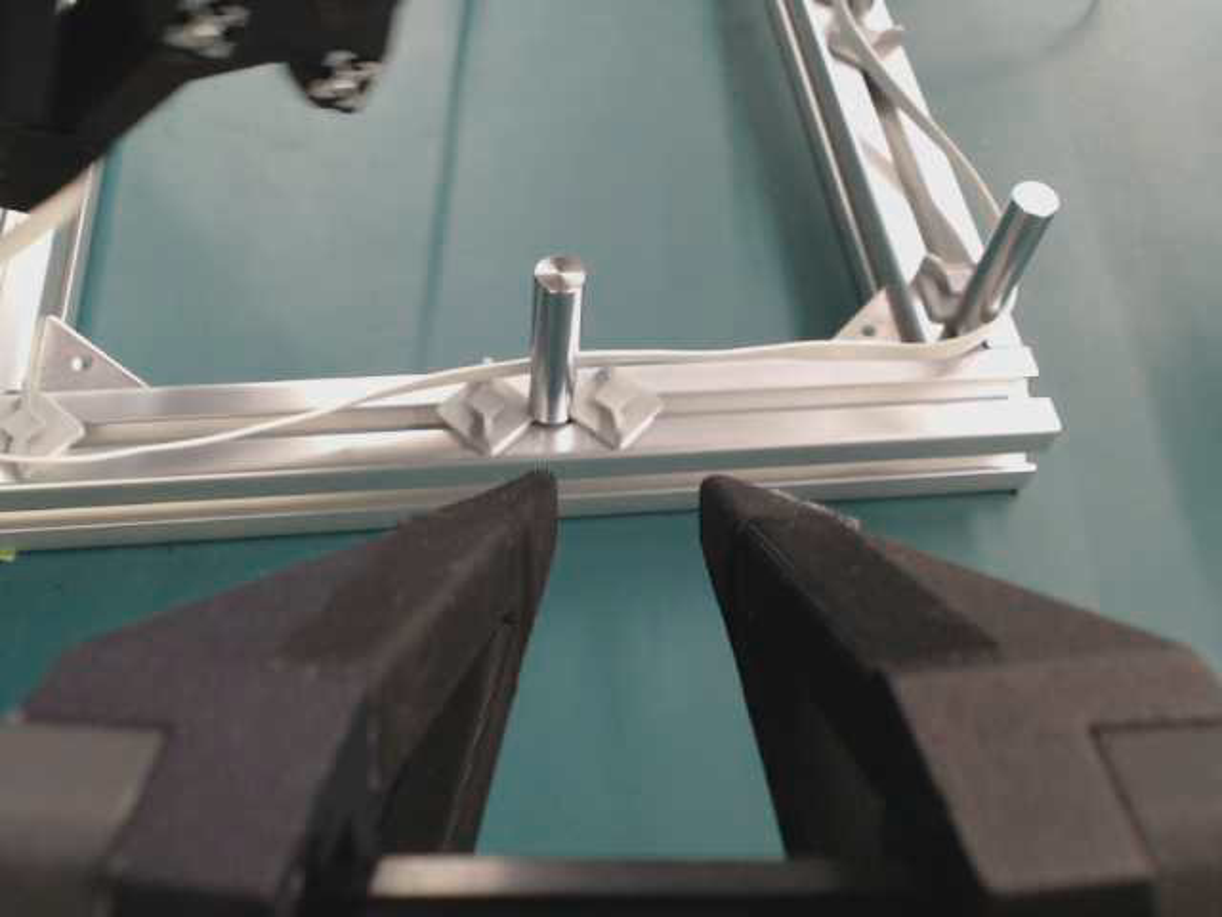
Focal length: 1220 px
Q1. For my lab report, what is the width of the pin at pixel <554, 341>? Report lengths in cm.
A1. 1 centimeter.

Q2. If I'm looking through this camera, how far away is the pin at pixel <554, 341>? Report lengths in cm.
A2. 29 centimeters.

